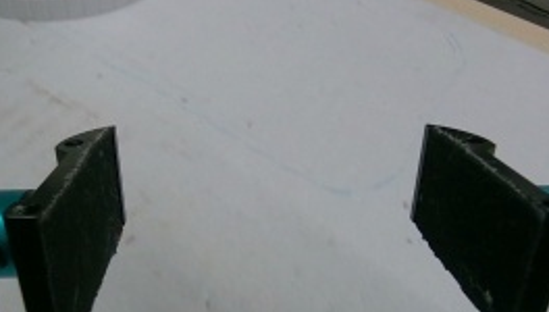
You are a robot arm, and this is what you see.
Input: What's the distance to the surface at [9, 229] from the camera position in centimetres?
Output: 6.7cm
Input: Which lies at a shorter distance from the camera: the surface at [267, 71] or the surface at [537, 258]?
Output: the surface at [537, 258]
Input: what's the real distance the surface at [267, 71] to the surface at [136, 238]
Measure in centimetres.
Output: 12.8cm
Input: farther from camera: the surface at [53, 283] or the surface at [437, 223]?
Output: the surface at [437, 223]
Input: nearer the camera? the surface at [136, 238] or the surface at [113, 152]
Output: the surface at [113, 152]
Input: Let me check the distance from the surface at [437, 223] to the surface at [113, 152]. Measure in centimetres.
Output: 7.9cm
Input: How far off is the surface at [537, 258] from the surface at [9, 229] in centimetres?
Output: 8.6cm
